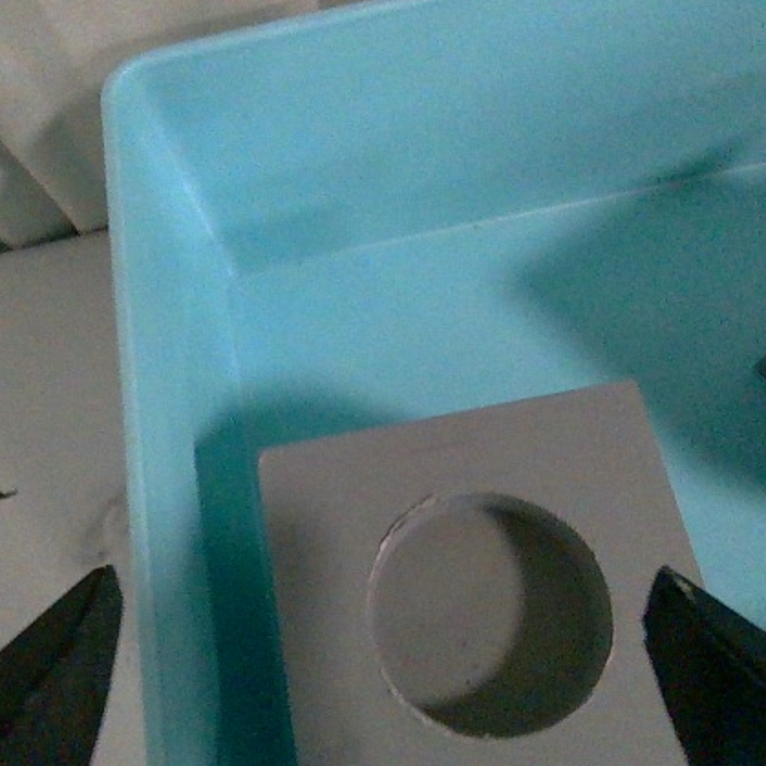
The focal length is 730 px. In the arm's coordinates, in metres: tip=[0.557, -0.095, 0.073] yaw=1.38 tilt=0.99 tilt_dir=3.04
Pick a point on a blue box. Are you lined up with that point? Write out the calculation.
Blue box: at (165, 392)
Going straight down, the gripper lands at: (374, 647)
Error right in the picture ~ -0.049 m
Error up in the picture ~ 0.061 m
Picture right, in the arm's axes = (cos(yaw), sin(yaw)) = (cos(1.38), sin(1.38)) = (0.190, 0.982)
Picture up, in the arm's axes = (-sin(yaw), cos(yaw)) = (-0.982, 0.190)
Move = error right * picture right + error up * picture up = -0.049 * (0.190, 0.982) + 0.061 * (-0.982, 0.190) = (-0.069, -0.037) m
New position = tip + move = (0.557, -0.095) + (-0.069, -0.037) = (0.488, -0.132) m
Distance to move = sqrt((-0.069)**2 + (-0.037)**2) = 0.078 m
Lined up (within 0.02 m)? 0.078 >= 0.02, so no
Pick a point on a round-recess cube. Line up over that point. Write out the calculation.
Round-recess cube: at (487, 618)
Going straight down, the gripper lands at: (374, 647)
Error right in the picture ~ 0.025 m
Error up in the picture ~ 0.007 m
Picture right, in the arm's axes = (cos(yaw), sin(yaw)) = (cos(1.38), sin(1.38)) = (0.190, 0.982)
Picture up, in the arm's axes = (-sin(yaw), cos(yaw)) = (-0.982, 0.190)
Move = error right * picture right + error up * picture up = 0.025 * (0.190, 0.982) + 0.007 * (-0.982, 0.190) = (-0.002, 0.026) m
New position = tip + move = (0.557, -0.095) + (-0.002, 0.026) = (0.555, -0.069) m
Distance to move = sqrt((-0.002)**2 + 0.026**2) = 0.026 m
Lined up before the move (within 0.02 m)? 0.026 >= 0.02, so no
